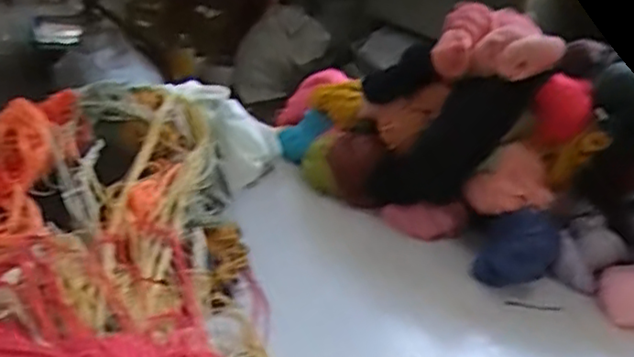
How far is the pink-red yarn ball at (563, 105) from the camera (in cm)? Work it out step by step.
Edge pixels: (561, 73), (561, 143)
Actual size ≈ 8.7 cm
Size in pixels = 143 − 73 = 70 px
Focal length ≈ 640 px
Distance from the camera = focal length × actual size ÷ size in pixels = 640 × 8.7 ÷ 70 = 79.5 cm
